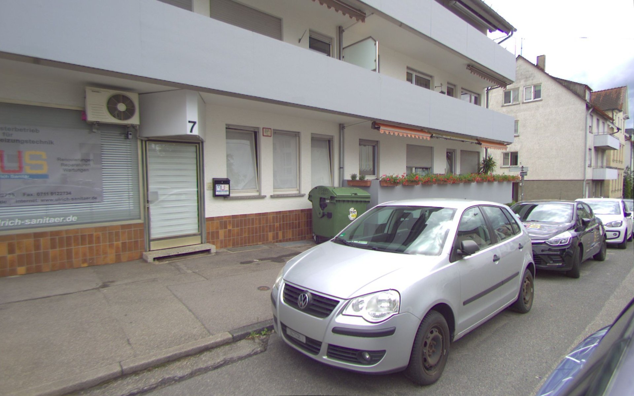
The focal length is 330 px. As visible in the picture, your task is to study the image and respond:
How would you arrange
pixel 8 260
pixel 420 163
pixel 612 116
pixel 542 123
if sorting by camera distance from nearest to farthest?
pixel 8 260, pixel 420 163, pixel 542 123, pixel 612 116

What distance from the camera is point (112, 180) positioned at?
5944 mm

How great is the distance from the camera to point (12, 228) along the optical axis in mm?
5068

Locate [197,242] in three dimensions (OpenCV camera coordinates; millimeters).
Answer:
(-2456, 977, 6976)

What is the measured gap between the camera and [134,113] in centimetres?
569

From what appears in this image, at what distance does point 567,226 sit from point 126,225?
8260 mm

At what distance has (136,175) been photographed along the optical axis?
6175 mm

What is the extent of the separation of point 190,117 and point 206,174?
1563 mm

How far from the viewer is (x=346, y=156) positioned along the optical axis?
32.5ft

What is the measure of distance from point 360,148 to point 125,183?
6.84 metres

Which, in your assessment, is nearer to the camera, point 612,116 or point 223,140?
point 223,140

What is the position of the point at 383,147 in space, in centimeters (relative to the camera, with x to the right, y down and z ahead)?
(235, -150, 1096)

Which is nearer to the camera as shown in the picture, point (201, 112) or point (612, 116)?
point (201, 112)

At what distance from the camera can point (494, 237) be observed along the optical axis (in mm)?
4250

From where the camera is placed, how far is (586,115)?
24912 millimetres

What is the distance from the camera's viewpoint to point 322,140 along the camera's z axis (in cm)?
963

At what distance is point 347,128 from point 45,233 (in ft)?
24.5

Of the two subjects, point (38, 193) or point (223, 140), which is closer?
point (38, 193)

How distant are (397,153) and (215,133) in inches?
265

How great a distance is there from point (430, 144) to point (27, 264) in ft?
40.9

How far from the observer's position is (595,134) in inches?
1046

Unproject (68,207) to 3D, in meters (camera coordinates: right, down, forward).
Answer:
(-4.14, 0.21, 5.55)

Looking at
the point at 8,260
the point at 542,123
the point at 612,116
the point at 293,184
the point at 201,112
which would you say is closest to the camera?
the point at 8,260
